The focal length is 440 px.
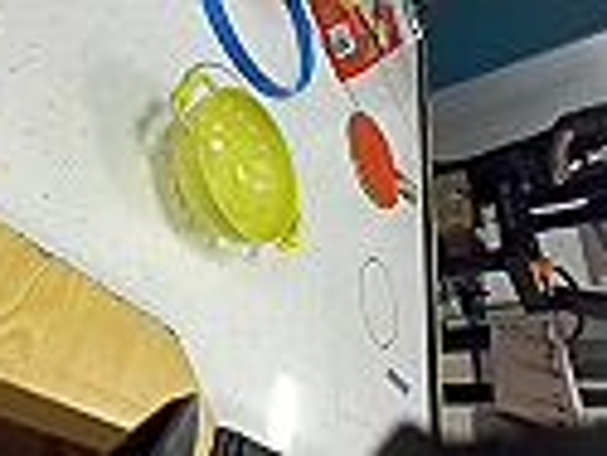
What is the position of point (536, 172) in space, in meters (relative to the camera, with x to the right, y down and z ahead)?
(1.131, -0.274, 2.272)

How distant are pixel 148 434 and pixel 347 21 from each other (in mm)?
651

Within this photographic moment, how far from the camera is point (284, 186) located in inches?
15.05

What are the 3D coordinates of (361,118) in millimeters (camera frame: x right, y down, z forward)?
(91, -175, 718)

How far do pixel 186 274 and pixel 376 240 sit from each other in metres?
0.410

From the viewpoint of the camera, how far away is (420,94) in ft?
3.830

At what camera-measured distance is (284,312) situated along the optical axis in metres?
0.428

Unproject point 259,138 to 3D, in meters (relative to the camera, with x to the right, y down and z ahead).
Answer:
(-0.038, -0.077, 0.377)

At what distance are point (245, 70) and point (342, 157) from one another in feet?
0.765

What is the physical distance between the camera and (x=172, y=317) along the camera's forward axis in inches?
11.99

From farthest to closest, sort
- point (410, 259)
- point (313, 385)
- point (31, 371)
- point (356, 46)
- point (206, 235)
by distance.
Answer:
point (410, 259), point (356, 46), point (313, 385), point (206, 235), point (31, 371)

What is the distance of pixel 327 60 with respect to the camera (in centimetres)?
66.9

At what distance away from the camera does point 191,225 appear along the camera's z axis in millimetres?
340

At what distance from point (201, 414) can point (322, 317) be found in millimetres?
231

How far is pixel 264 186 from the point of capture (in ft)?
1.259

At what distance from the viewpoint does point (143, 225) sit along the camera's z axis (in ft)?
0.979

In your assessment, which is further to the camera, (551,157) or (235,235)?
(551,157)

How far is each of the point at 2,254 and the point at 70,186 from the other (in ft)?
0.221

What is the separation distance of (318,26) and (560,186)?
194.8 centimetres

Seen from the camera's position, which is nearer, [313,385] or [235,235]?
[235,235]

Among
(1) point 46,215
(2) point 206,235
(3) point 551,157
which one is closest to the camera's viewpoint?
(1) point 46,215

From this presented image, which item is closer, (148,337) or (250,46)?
(148,337)

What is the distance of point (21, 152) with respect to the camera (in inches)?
9.22
